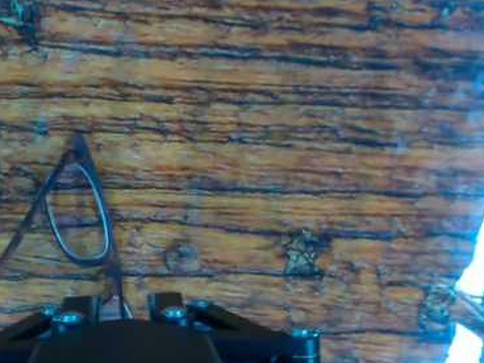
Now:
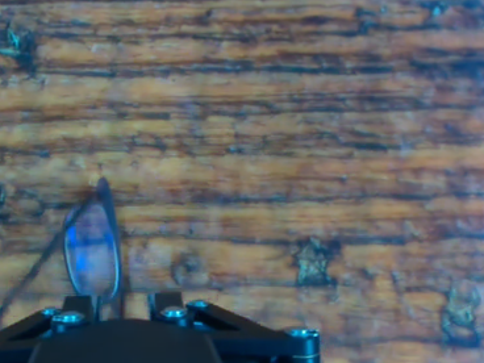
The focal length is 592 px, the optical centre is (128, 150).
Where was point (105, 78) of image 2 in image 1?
[111, 56]
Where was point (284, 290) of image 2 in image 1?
[272, 279]
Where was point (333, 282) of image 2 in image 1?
[320, 273]
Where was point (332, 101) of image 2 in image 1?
[335, 96]
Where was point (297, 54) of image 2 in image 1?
[306, 45]
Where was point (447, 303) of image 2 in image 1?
[425, 298]
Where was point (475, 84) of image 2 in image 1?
[474, 88]
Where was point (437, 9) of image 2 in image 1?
[446, 10]
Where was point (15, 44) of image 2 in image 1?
[18, 13]
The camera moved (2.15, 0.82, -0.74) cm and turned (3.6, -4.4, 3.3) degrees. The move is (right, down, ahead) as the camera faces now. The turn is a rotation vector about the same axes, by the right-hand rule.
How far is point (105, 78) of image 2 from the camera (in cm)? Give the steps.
Match in image 1: (111, 56)
Lens distortion: small
Corrected for the turn = (111, 56) rotated by (-3.6, 4.4, -3.3) degrees = (152, 94)
Shift in x = 152 - 105 = 47 px
Pixels from centre = 152 - 128 = 24 px
Depth = (focal length × move right - pixels from centre × move ahead) / shift = (592 × 2.15 - 24 × (-0.74)) / 47 = (1272.8 - (-17.76)) / 47 = 1290.56 / 47 = 27.5 cm
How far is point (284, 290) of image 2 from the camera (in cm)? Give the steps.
Match in image 1: (272, 279)
Lens distortion: small
Corrected for the turn = (272, 279) rotated by (-3.6, 4.4, -3.3) degrees = (332, 312)
Shift in x = 332 - 284 = 48 px
Pixels from centre = 332 - 128 = 204 px
Depth = (focal length × move right - pixels from centre × move ahead) / shift = (592 × 2.15 - 204 × (-0.74)) / 48 = (1272.8 - (-150.96)) / 48 = 1423.76 / 48 = 29.7 cm
